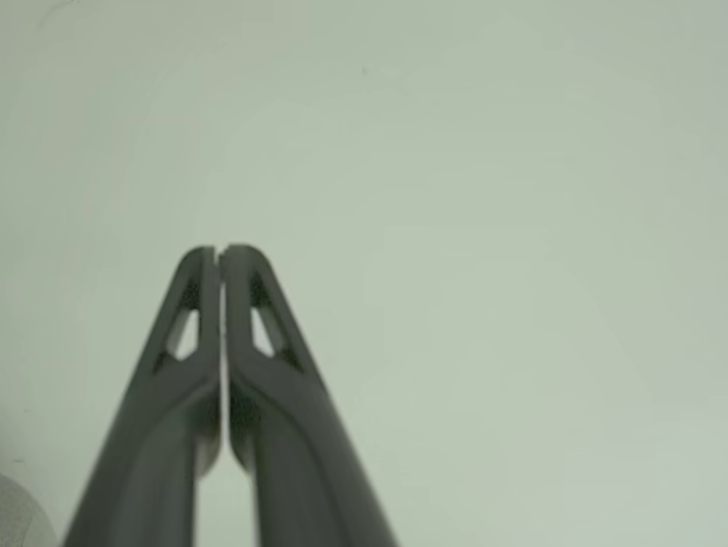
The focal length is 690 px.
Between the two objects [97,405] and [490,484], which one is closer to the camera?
[97,405]

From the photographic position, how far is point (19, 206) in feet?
1.902

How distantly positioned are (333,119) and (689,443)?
0.606 m

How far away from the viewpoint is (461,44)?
1.852 ft

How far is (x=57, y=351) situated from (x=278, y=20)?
42.1 centimetres

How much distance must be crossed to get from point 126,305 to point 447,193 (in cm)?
32.9

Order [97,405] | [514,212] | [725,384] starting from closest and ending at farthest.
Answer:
[514,212], [97,405], [725,384]

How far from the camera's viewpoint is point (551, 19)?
56.5cm

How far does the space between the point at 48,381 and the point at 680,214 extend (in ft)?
2.148

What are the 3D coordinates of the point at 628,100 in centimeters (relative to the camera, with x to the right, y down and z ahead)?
(21.7, -14.6, 62.1)

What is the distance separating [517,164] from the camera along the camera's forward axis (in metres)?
0.643

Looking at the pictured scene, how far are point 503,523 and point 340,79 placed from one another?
65.7 centimetres

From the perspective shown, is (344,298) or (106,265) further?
(344,298)

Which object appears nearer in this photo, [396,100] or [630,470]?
[396,100]

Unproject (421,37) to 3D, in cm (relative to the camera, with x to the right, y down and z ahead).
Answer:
(4.6, -18.8, 55.4)

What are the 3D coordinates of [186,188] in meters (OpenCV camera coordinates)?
(-0.157, -0.076, 0.599)

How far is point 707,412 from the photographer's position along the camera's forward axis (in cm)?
87.8

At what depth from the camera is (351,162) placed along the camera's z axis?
0.612 m

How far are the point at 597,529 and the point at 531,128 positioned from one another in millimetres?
611

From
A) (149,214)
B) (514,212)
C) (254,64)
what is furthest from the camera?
(514,212)

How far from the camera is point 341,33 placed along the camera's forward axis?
539 millimetres

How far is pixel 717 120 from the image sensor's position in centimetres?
64.6

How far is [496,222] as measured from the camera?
67.8 centimetres
